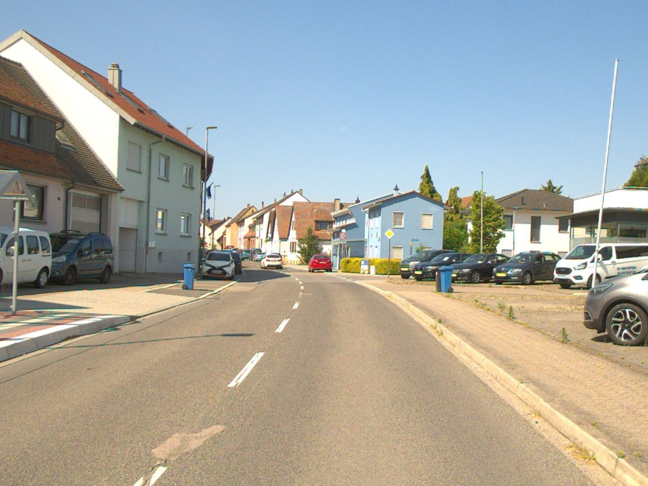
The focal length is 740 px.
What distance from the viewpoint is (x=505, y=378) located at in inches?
353

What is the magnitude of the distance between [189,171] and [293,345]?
35.8 metres

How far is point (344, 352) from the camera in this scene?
11.3 m

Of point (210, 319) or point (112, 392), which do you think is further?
point (210, 319)

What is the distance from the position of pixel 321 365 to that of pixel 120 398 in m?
3.01

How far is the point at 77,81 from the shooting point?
117ft

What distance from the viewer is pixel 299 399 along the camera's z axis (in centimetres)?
768

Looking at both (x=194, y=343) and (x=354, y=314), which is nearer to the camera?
(x=194, y=343)

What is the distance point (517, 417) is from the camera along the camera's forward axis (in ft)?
22.5

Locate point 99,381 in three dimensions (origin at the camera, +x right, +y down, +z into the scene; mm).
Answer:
(-2696, 1594, 9062)

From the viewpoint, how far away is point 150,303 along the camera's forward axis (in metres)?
21.6

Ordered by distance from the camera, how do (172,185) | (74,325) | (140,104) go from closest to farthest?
1. (74,325)
2. (172,185)
3. (140,104)

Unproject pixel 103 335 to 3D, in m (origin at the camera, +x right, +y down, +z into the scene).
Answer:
(-4.06, 1.64, 13.93)

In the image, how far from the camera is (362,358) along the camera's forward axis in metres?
10.8

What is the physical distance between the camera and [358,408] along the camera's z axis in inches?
286

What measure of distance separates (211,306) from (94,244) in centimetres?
816

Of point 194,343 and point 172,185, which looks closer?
point 194,343

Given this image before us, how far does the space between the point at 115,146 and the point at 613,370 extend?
30422 millimetres

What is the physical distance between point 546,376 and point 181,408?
409 cm

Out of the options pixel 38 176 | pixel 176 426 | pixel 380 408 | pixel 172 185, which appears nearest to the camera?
pixel 176 426

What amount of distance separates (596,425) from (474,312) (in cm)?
1142

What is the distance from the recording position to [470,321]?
15.2 meters

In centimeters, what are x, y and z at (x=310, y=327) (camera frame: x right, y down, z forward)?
(-28, 166, 1518)
